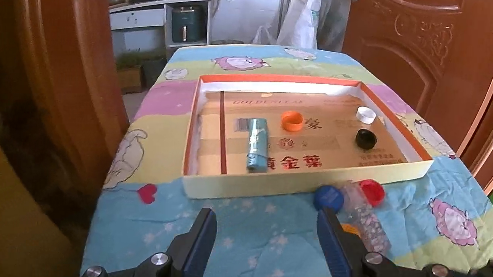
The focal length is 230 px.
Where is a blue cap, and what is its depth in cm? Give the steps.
Location: (326, 196)
Edges: (313, 196), (344, 200)
Apparent size = sqrt((344 - 313)**2 + (200 - 196)**2) = 31 px
Actual size ~ 3.1 cm
Depth = focal length * actual size / apparent size = 230 * 3.1 / 31 = 23.0 cm
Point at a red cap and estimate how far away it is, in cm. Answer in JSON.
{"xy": [373, 189], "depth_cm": 23.9}
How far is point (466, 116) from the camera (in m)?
0.490
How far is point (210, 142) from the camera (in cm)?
27.9
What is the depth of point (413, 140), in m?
0.288
